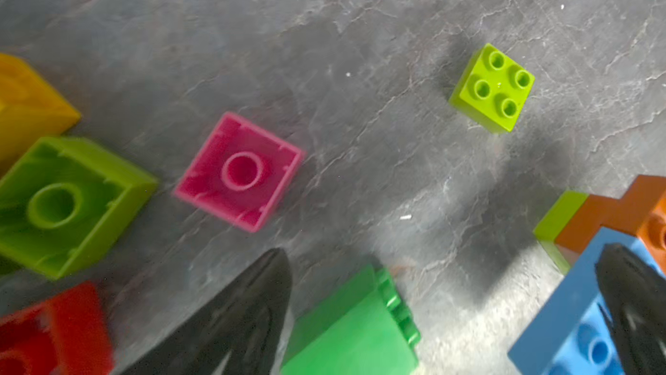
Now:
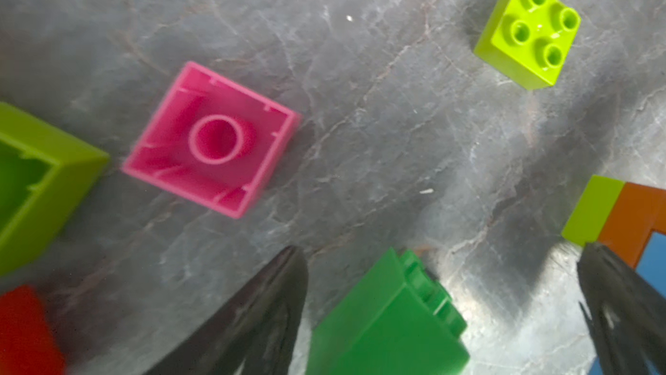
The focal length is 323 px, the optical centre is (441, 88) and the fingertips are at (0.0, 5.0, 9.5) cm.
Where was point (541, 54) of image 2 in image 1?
[500, 106]
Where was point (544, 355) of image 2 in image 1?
[505, 366]
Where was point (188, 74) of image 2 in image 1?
[224, 121]
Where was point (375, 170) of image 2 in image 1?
[364, 198]
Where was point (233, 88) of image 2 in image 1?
[257, 132]
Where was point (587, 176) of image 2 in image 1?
[545, 209]
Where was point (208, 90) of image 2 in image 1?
[238, 133]
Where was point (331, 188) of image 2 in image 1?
[327, 212]
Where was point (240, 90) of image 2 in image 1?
[262, 134]
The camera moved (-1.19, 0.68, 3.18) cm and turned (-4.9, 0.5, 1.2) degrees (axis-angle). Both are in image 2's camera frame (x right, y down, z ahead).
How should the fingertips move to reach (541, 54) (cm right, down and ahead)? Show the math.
In image 1: (500, 106)
Lens distortion: small
Without the rotation = (500, 106) rotated by (4.9, -0.5, -1.2) degrees = (497, 77)
Disparity in x = 497 - 541 = -44 px
Pixels from centre = 497 - 441 = 56 px
Depth = (focal length * move right - pixels from centre * move ahead) / disparity = (323 * (-1.19) - 56 * 3.18) / (-44) = (-384.37 - 178.08) / (-44) = -562.45 / (-44) = 12.8 cm
Right of the camera = (x - centre x) * depth / focal length = (541 - 441) * 12.8 / 323 = 4.0 cm
Down from the camera = (y - centre y) * depth / focal length = (54 - 88) * 12.8 / 323 = -1.3 cm
From the fingertips = (right, down, depth) - fingertips = (4.0, -1.3, 12.8) - (0.0, 5.0, 9.5) = (4.0, -6.3, 3.3) cm
Between the fingers? no
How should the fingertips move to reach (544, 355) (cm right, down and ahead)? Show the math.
In image 1: (505, 366)
Lens distortion: small
Without the rotation = (505, 366) rotated by (4.9, -0.5, -1.2) degrees = (503, 319)
Disparity in x = 503 - 544 = -41 px
Pixels from centre = 503 - 441 = 62 px
Depth = (focal length * move right - pixels from centre * move ahead) / disparity = (323 * (-1.19) - 62 * 3.18) / (-41) = (-384.37 - 197.16) / (-41) = -581.53 / (-41) = 14.2 cm
Right of the camera ~ 4.6 cm
Down from the camera ~ 11.0 cm
From the fingertips = (right, down, depth) - fingertips = (4.6, 11.0, 14.2) - (0.0, 5.0, 9.5) = (4.6, 6.0, 4.7) cm
Between the fingers? no
